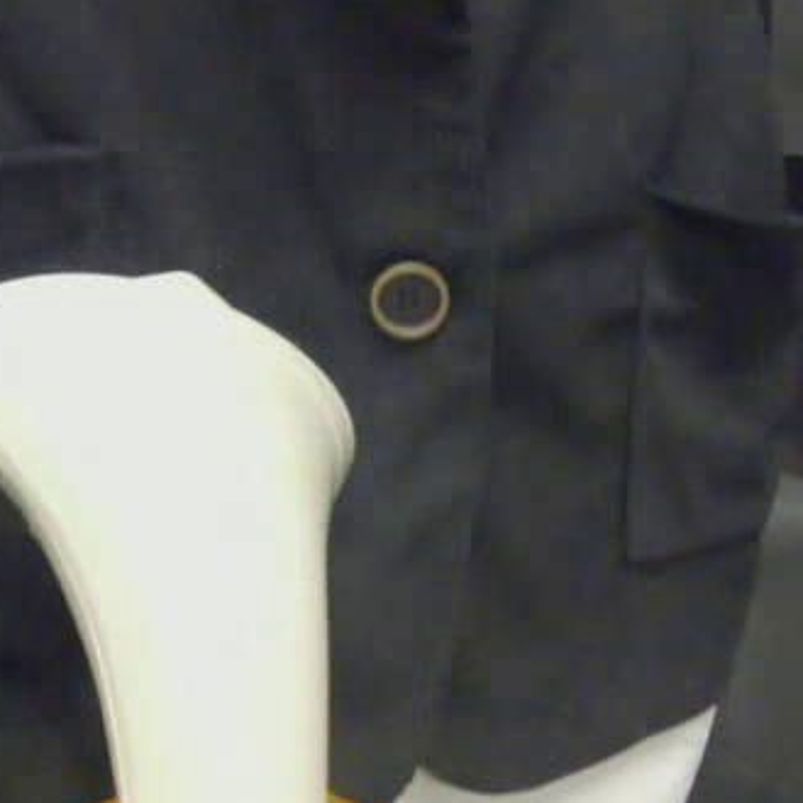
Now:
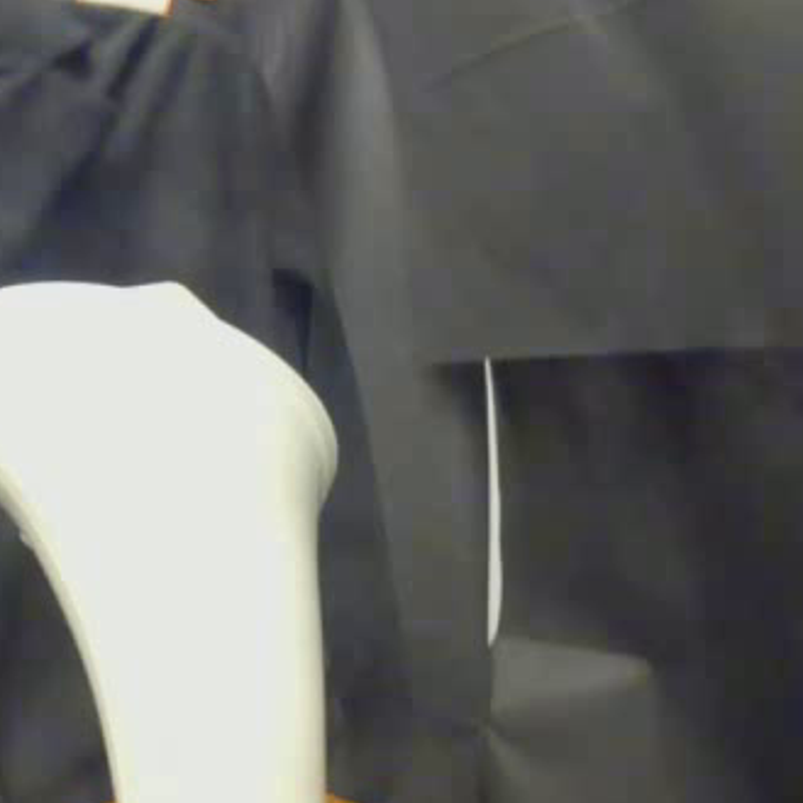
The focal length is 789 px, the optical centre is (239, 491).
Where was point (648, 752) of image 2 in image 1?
out of view
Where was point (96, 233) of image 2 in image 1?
out of view
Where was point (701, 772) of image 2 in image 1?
out of view
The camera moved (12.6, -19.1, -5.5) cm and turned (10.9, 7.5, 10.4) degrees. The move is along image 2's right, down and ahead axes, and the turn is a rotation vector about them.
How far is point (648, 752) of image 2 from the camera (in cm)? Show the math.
Same point in image 1: out of view, so can't triangulate
Depth by eye ≈ 73.9 cm
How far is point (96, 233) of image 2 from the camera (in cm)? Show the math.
Same point in image 1: out of view, so can't triangulate
Depth by eye ≈ 30.7 cm
